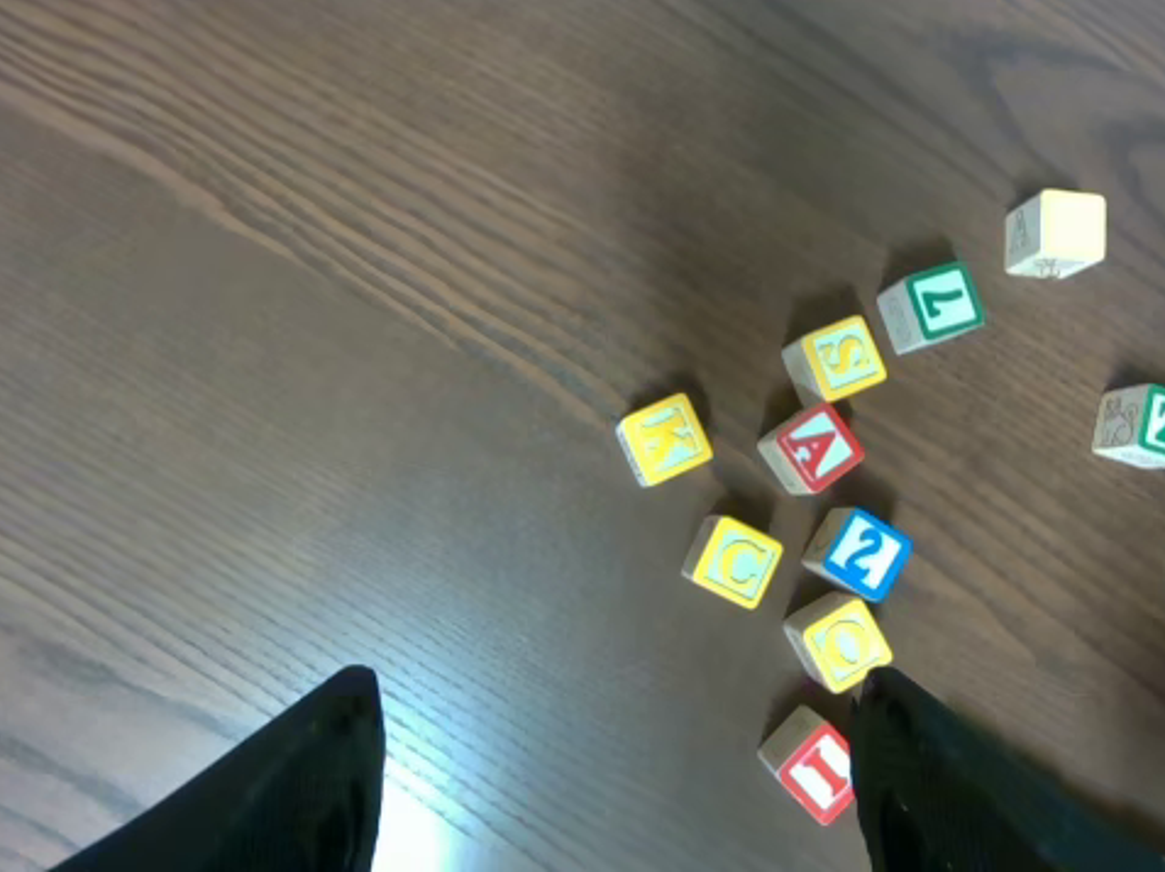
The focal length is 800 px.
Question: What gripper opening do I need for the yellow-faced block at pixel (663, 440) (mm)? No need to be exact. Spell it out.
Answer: Thirty-two millimetres

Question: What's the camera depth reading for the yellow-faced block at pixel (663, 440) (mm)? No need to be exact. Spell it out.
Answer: Three hundred twenty-nine millimetres

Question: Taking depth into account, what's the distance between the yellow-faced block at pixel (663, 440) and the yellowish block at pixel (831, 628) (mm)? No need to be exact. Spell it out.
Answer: One hundred four millimetres

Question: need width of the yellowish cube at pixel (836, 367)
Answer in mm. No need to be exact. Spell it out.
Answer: Thirty-seven millimetres

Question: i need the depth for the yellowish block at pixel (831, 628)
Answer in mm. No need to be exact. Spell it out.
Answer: Three hundred twenty-seven millimetres

